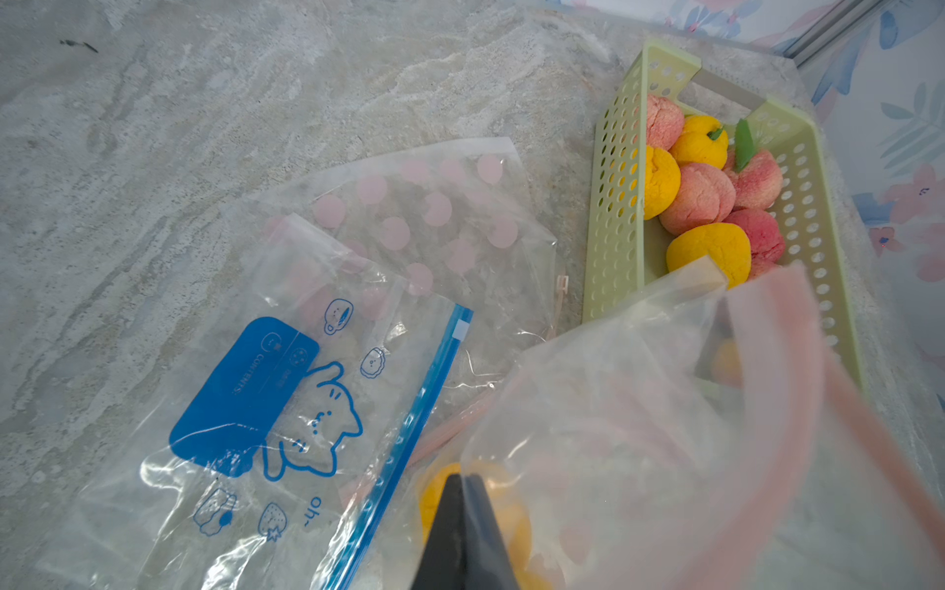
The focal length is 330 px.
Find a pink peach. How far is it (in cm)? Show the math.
Position in the image: (704, 201)
Opposite edges: (678, 193), (727, 215)
Span in pixels = √((727 - 678)² + (215 - 193)²) = 54 px
Real span ≈ 5.3 cm
Distance = focal length · real span / span in pixels = 330 · 5.3 / 54 = 32.4 cm
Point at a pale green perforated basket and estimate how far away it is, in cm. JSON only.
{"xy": [628, 242], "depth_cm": 25.4}
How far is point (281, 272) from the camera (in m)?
0.24
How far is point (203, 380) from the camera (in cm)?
21.5
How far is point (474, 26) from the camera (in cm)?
35.9
